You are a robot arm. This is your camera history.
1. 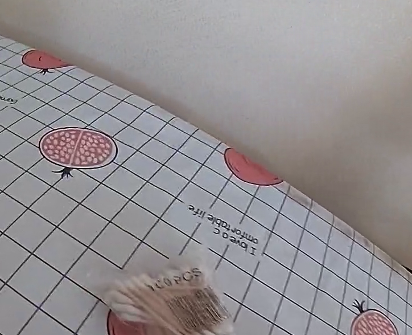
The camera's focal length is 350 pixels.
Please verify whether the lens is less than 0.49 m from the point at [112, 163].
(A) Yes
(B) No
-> (A) Yes
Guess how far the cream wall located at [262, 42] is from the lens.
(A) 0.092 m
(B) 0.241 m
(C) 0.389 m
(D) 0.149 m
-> (C) 0.389 m
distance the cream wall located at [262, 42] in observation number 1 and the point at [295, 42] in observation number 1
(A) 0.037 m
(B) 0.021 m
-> (A) 0.037 m
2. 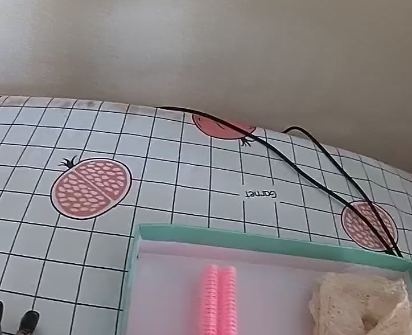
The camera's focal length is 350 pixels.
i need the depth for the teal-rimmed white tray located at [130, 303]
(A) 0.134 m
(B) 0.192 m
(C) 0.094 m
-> (B) 0.192 m
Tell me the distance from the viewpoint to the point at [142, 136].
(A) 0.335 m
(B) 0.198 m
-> (A) 0.335 m
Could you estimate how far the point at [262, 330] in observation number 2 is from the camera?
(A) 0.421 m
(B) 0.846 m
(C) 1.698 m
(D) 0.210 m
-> (D) 0.210 m
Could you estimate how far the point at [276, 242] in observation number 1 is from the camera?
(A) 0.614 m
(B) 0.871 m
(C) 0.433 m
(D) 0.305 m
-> (D) 0.305 m
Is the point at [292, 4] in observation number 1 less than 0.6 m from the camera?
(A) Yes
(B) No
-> (A) Yes
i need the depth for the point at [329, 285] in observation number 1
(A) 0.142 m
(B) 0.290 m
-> (B) 0.290 m
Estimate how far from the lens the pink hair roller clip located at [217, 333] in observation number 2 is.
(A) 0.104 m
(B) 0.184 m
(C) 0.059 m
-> (B) 0.184 m
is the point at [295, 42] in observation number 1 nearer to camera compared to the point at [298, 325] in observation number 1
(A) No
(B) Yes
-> (A) No
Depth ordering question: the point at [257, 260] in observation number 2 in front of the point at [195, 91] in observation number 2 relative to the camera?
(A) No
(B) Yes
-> (B) Yes
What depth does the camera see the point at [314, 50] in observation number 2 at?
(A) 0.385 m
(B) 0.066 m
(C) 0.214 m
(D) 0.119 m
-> (A) 0.385 m
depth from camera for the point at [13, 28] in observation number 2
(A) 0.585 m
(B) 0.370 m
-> (B) 0.370 m
